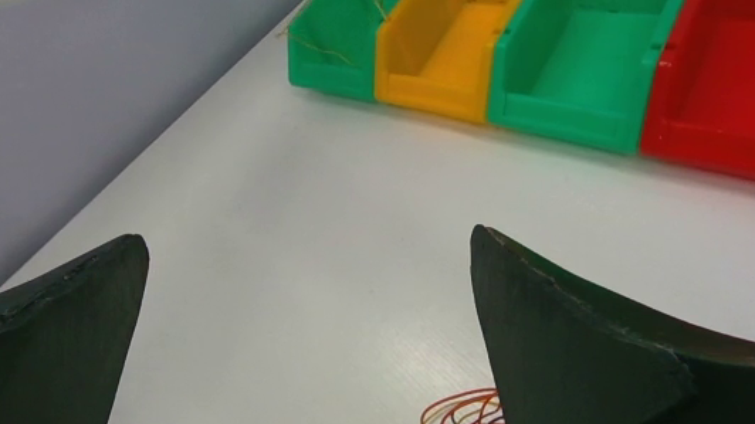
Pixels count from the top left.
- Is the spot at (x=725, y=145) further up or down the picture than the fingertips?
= up
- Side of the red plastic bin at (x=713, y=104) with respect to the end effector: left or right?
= right
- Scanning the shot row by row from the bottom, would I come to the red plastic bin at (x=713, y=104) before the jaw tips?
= no
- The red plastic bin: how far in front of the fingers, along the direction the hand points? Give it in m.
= 0.233
